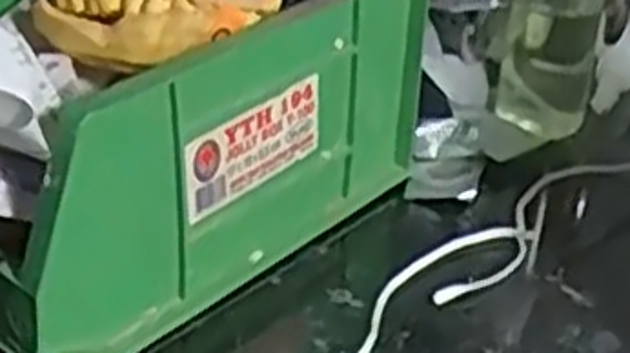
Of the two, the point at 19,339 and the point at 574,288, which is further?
the point at 574,288

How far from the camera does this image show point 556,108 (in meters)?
0.440

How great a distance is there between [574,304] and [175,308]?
125 millimetres

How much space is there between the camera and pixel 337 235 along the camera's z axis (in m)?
0.387

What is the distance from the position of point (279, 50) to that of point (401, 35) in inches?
2.31

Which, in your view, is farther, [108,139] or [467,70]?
[467,70]

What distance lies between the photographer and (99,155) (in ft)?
0.944

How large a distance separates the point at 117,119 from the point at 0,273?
5.3 centimetres

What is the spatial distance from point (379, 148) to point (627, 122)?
0.441 ft

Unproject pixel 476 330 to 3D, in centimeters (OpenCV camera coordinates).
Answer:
(4.9, 4.7, 34.6)

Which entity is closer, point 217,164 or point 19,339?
point 19,339

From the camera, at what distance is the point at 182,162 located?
1.046ft

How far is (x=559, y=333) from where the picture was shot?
345mm

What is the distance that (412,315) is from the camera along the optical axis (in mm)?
349

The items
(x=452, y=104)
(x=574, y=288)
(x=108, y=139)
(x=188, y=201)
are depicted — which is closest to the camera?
(x=108, y=139)

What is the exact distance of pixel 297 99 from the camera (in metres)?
0.349

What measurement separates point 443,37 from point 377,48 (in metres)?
0.083

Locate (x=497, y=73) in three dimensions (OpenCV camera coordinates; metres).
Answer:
(0.072, -0.041, 0.444)

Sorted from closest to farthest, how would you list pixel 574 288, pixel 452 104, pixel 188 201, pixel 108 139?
pixel 108 139, pixel 188 201, pixel 574 288, pixel 452 104

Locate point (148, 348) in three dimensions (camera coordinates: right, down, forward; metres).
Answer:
(-0.050, 0.051, 0.334)

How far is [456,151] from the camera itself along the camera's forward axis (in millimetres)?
403

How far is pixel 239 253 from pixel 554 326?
100 mm

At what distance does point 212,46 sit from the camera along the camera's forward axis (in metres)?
0.314
